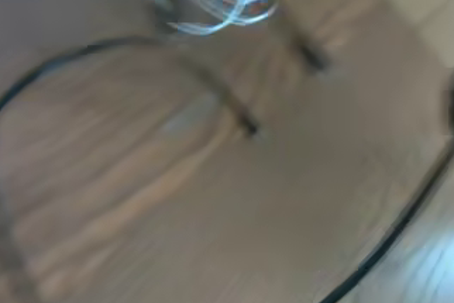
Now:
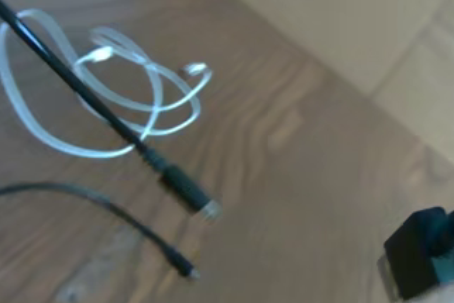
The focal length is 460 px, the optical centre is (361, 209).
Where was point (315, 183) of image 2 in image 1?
[357, 90]
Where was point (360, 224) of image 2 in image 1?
[389, 132]
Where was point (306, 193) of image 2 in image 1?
[349, 96]
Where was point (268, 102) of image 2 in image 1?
[328, 13]
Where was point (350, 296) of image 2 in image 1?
[372, 183]
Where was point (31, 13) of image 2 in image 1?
out of view
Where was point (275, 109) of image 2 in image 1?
[333, 20]
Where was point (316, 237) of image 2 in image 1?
[353, 132]
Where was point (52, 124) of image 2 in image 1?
out of view
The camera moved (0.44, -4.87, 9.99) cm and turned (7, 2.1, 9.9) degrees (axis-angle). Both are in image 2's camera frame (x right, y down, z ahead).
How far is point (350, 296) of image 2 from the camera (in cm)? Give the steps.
In image 1: (372, 183)
Lens distortion: small
With the camera's turn undone = (372, 183) rotated by (-7, -2.1, -9.9) degrees = (355, 239)
Parallax in y = 239 - 296 = -57 px
Pixels from centre = 239 - 209 = 30 px
Depth = (focal length * move down - pixels from centre * move ahead) / parallax = (460 * (-4.87) - 30 * 9.99) / (-57) = (-2240.2 - 299.7) / (-57) = -2539.9 / (-57) = 44.6 cm
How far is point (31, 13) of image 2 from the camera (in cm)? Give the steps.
In image 1: out of view, so can't triangulate
Depth by eye ≈ 42.6 cm
